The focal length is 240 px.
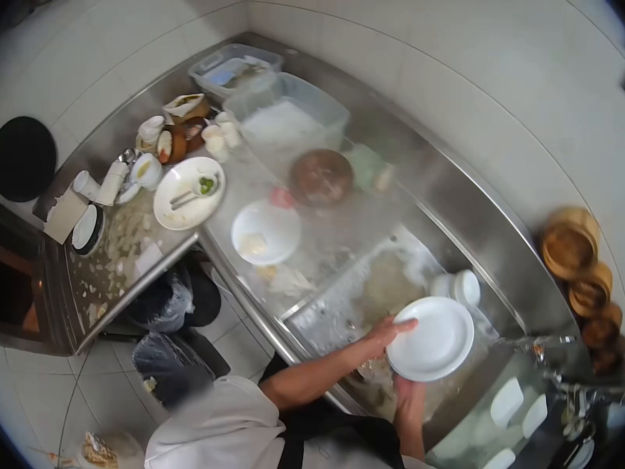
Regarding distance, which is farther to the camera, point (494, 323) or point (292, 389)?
point (494, 323)

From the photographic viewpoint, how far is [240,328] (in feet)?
4.053

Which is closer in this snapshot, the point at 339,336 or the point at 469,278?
the point at 469,278

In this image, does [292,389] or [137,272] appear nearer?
[292,389]

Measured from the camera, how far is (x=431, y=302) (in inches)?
19.67

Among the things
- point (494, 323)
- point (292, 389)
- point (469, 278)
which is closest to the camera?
point (292, 389)

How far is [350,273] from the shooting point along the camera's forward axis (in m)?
0.758

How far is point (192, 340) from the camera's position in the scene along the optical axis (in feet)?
4.269

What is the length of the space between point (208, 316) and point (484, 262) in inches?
55.08

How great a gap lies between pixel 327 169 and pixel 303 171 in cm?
5.5

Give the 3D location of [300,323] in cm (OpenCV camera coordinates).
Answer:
(-3.6, 26.3, 68.3)

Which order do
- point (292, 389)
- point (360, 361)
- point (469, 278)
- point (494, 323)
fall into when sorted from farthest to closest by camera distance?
point (494, 323), point (469, 278), point (360, 361), point (292, 389)

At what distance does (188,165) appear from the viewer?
724 millimetres

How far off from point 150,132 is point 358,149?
781 millimetres

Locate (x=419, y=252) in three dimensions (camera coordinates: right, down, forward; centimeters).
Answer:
(36.2, 6.2, 75.8)

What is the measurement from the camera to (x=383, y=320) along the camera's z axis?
510 millimetres

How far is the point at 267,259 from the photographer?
2.031 ft

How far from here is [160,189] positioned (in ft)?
2.194

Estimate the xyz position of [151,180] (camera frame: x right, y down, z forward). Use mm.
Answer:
(-559, -182, 684)

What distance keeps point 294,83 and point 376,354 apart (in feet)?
2.510

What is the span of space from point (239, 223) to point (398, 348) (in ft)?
1.705

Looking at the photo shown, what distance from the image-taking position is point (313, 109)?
2.133 ft

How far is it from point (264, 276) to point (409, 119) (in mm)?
543
